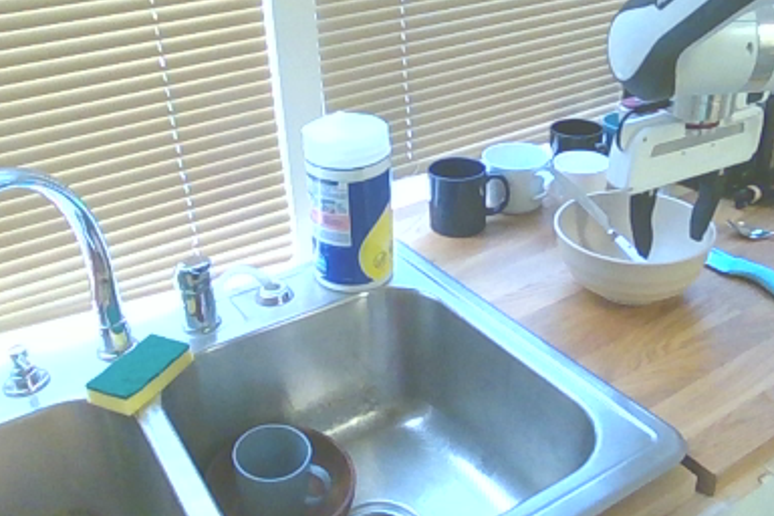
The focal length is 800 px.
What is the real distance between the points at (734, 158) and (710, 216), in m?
0.08
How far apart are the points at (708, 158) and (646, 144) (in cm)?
10.3
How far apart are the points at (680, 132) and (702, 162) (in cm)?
6.0
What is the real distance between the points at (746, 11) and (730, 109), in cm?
25.9
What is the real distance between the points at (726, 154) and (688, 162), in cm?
5.8
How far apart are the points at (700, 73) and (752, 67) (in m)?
0.05
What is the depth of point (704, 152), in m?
0.87
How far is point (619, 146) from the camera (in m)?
0.83
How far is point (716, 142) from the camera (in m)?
0.88
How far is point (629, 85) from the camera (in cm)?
72.1
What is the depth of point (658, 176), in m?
0.85
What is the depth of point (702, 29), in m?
0.63
